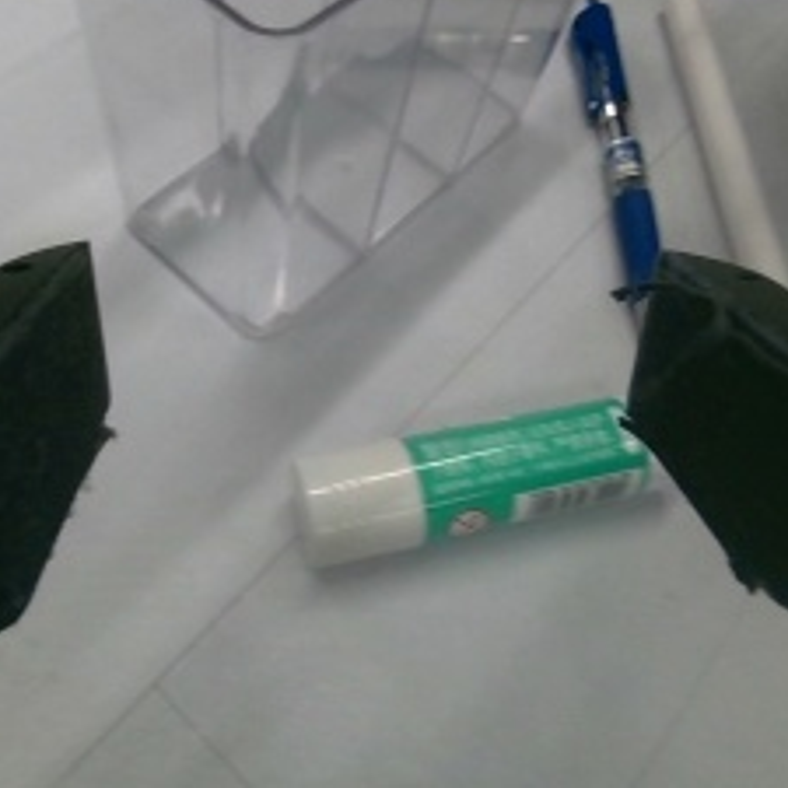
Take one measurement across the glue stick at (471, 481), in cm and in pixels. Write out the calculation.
Real span ≈ 2.4 cm
Opposite edges: (459, 428), (482, 530)
Span in pixels = sqrt((482 - 459)^2 + (530 - 428)^2) = 105 px
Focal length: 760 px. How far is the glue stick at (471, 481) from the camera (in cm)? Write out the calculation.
Depth = focal length * real span / span in pixels = 760 * 2.4 / 105 = 17.4 cm
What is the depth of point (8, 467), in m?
0.08
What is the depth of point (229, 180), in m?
0.16
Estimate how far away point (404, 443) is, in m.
0.18
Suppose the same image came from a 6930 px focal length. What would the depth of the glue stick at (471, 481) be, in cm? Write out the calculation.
Depth = focal length * real span / span in pixels = 6930 * 2.4 / 105 = 158.4 cm
